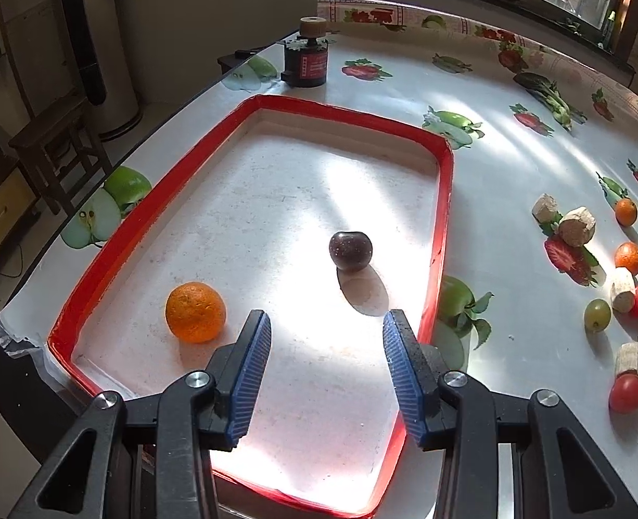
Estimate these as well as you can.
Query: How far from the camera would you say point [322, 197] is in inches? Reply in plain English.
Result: I'd say 10.0in.
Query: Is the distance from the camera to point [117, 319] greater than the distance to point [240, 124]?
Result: no
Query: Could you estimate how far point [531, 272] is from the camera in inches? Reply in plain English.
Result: Its depth is about 8.7in.
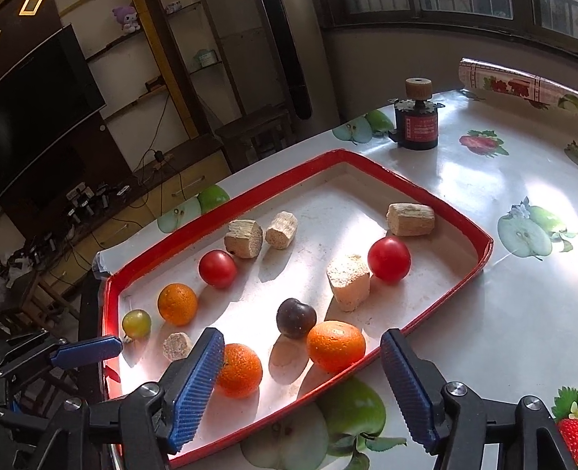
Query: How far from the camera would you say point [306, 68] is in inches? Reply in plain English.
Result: I'd say 65.8in.
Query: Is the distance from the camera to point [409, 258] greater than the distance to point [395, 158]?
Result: no
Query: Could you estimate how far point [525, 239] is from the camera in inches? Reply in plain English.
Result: Its depth is about 7.6in.
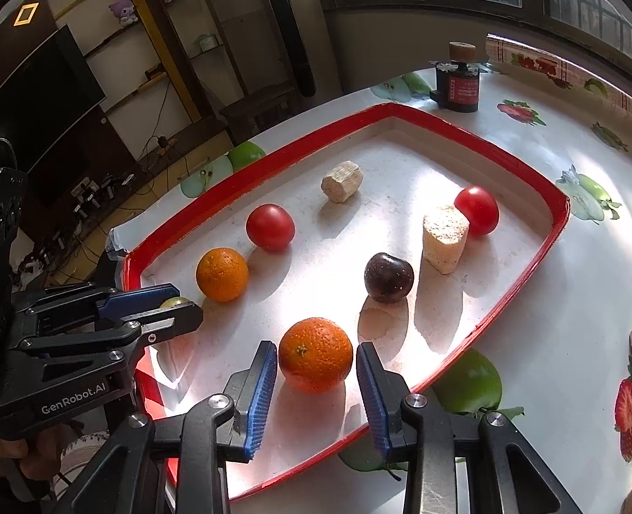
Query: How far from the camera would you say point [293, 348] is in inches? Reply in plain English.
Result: I'd say 4.6in.
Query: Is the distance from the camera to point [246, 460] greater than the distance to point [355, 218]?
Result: no
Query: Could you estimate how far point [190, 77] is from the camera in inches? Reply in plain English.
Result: Its depth is about 56.3in.
